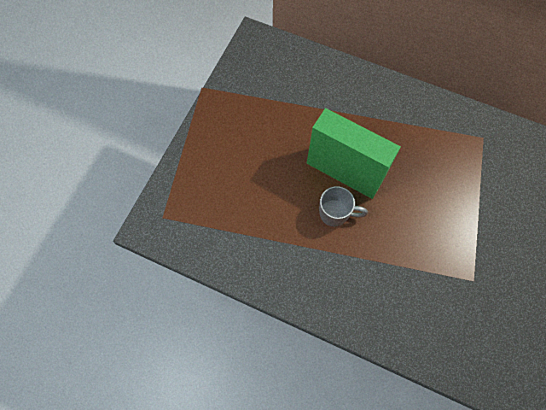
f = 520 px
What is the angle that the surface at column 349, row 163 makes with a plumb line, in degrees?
0

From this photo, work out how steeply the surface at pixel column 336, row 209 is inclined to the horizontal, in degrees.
0

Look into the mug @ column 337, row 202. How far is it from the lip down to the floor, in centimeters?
6.1

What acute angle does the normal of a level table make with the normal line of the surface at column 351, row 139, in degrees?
0

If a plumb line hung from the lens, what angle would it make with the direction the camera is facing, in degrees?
21

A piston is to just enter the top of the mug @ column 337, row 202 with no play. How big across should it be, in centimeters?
6.8

